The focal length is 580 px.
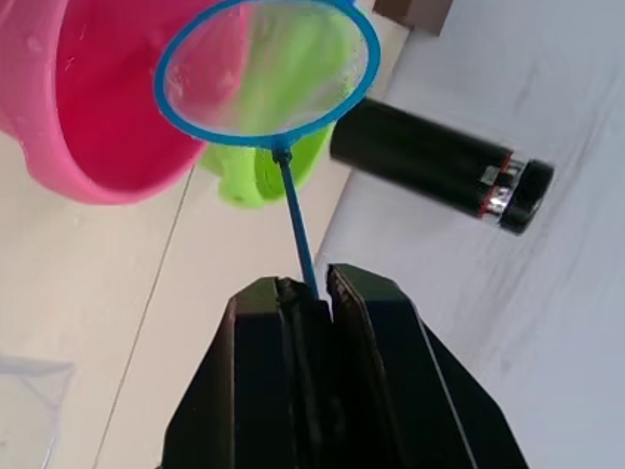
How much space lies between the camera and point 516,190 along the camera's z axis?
21.86 inches

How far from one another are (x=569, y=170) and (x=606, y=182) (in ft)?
0.132

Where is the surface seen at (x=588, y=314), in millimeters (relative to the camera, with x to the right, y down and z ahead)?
(313, 92, 679)

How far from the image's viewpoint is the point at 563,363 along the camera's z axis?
688 mm

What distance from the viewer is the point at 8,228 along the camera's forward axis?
26.9 cm

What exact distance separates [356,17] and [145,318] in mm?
292

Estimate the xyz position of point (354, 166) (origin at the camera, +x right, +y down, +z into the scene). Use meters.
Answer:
(0.044, -0.071, 0.628)

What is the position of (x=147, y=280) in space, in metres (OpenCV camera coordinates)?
(-0.116, 0.032, 0.400)

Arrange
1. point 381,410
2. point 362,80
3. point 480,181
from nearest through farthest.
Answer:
point 381,410, point 362,80, point 480,181

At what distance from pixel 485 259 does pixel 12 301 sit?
56.1cm

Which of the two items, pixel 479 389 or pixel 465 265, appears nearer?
pixel 479 389

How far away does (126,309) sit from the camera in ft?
1.280

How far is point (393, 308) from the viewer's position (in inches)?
2.83

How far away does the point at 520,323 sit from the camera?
2.309 ft

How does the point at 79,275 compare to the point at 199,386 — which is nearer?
the point at 199,386

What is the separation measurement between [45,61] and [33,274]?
0.184 m

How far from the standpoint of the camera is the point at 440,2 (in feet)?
2.225

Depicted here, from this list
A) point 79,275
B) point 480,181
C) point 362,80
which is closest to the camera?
point 362,80

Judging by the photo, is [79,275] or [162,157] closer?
[162,157]

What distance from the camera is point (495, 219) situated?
57.4cm

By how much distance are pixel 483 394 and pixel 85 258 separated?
306 millimetres

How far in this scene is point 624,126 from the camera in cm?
66.9

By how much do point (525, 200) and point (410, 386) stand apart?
528 mm
